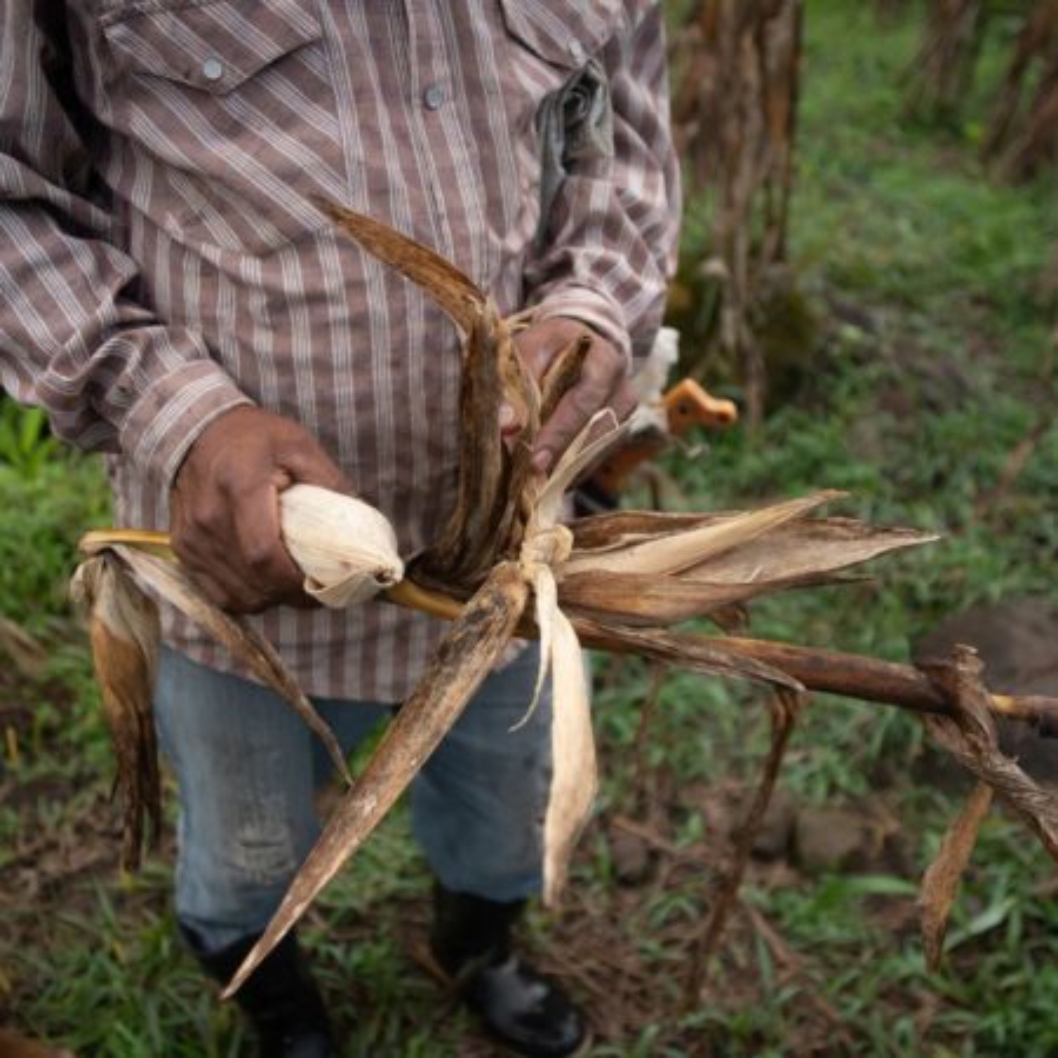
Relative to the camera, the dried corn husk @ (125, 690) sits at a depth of 1.5 m.
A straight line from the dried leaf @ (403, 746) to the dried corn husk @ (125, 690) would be 0.3 m long.
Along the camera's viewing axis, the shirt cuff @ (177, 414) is 1.4 m out.
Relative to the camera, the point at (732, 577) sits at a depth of 1.4 m.
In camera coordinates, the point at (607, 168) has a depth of 1.6 m.
